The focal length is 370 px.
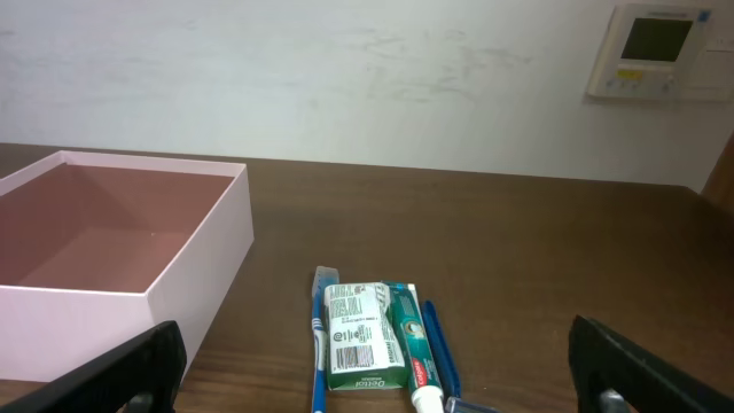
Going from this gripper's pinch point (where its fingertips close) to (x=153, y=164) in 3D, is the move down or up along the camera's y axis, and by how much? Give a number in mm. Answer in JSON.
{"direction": "up", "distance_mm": 76}

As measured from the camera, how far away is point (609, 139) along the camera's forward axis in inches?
23.77

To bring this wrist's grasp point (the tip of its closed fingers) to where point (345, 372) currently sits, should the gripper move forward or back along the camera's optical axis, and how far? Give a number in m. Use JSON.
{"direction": "forward", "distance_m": 0.154}

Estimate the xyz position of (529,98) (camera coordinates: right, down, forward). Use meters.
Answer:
(0.255, -0.165, 0.572)

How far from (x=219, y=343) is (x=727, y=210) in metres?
0.728

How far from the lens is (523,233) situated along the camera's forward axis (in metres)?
0.470

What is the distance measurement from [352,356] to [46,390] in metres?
0.214

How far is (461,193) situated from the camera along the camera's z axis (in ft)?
1.831

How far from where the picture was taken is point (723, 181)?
0.614m

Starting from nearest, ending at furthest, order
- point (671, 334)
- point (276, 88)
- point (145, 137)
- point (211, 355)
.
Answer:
point (211, 355) < point (671, 334) < point (276, 88) < point (145, 137)

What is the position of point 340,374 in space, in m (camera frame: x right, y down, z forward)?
(-0.016, 0.114, 0.249)

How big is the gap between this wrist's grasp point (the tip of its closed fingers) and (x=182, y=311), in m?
0.215

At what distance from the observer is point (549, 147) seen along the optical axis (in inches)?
24.06

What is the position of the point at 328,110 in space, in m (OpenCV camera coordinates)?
(-0.055, -0.148, 0.585)

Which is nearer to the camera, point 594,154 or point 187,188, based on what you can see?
point 187,188

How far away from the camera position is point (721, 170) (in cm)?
61.8

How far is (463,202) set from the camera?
0.532 m

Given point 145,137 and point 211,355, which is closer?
point 211,355

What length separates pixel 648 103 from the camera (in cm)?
57.4

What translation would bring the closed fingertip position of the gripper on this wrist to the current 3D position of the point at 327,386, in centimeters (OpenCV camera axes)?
(-2.6, 9.5, 17.2)

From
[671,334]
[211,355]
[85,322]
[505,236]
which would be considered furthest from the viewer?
[505,236]

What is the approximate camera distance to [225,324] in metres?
0.313

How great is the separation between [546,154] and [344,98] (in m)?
0.346

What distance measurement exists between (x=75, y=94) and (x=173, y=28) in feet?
0.664

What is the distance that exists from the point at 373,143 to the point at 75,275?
1.395ft

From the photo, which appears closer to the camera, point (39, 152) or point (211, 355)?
point (211, 355)

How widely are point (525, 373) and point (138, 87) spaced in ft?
2.080
